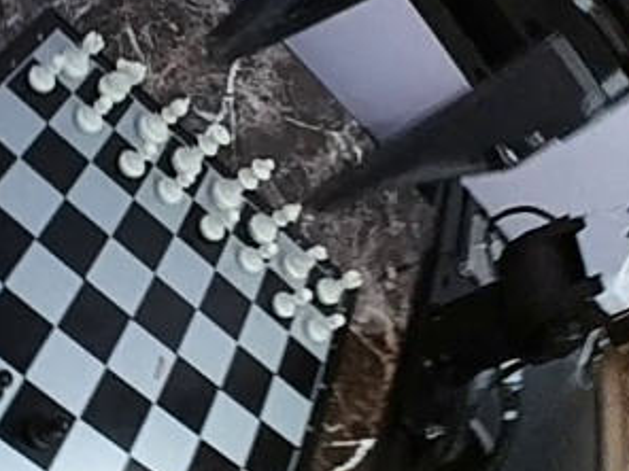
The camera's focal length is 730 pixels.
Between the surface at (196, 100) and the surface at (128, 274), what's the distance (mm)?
~171 millimeters
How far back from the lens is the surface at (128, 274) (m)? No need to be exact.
~0.37 meters
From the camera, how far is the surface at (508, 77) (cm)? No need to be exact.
~18 centimeters
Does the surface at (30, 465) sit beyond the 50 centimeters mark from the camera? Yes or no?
no
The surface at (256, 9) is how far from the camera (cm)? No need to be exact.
~20 centimeters
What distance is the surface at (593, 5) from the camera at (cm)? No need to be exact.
~18 centimeters
